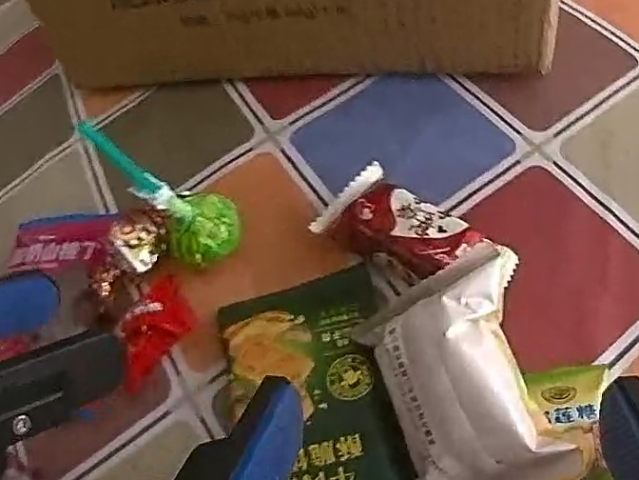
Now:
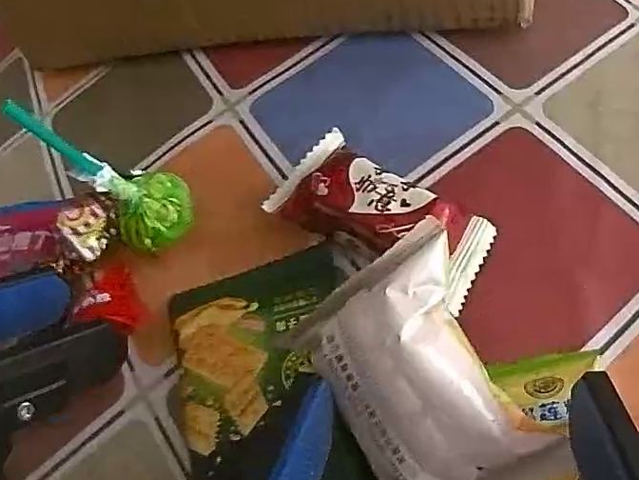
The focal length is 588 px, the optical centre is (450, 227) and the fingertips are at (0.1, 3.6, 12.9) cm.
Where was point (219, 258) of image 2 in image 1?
[264, 274]
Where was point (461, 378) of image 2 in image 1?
[499, 385]
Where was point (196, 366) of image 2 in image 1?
[245, 371]
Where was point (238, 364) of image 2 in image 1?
[286, 370]
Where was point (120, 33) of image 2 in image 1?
[165, 59]
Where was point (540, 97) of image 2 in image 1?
[557, 139]
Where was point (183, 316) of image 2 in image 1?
[233, 326]
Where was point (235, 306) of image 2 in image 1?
[282, 318]
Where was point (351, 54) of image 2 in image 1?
[384, 93]
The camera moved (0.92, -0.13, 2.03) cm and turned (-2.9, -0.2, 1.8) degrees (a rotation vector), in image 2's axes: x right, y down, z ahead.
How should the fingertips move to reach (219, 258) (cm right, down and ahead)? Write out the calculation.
In image 1: (264, 274)
Lens distortion: too large to triangulate
Depth ≈ 17.1 cm
Right of the camera ≈ -7.1 cm
Down from the camera ≈ 1.0 cm
From the fingertips = (right, down, depth) - fingertips = (-7.1, 1.0, 17.1) - (0.1, 3.6, 12.9) = (-7.2, -2.6, 4.2) cm
Between the fingers? no
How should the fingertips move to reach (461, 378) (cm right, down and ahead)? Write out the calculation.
In image 1: (499, 385)
Lens distortion: small
With the camera's turn undone = (499, 385) rotated by (2.9, 0.2, -1.8) degrees = (505, 352)
Disparity in x = 505 - 461 = 44 px
Pixels from centre = 505 - 450 = 55 px
Depth = (focal length · move right - pixels from centre · move ahead) / disparity = (588 · 0.92 - 55 · 2.03) / 44 = (540.96 - 111.65) / 44 = 429.31 / 44 = 9.8 cm
Right of the camera = (x - centre x) · depth / focal length = (461 - 450) · 9.8 / 588 = 0.2 cm
Down from the camera = (y - centre y) · depth / focal length = (378 - 227) · 9.8 / 588 = 2.5 cm
From the fingertips = (right, down, depth) - fingertips = (0.2, 2.5, 9.8) - (0.1, 3.6, 12.9) = (0.1, -1.1, -3.1) cm
Between the fingers? no
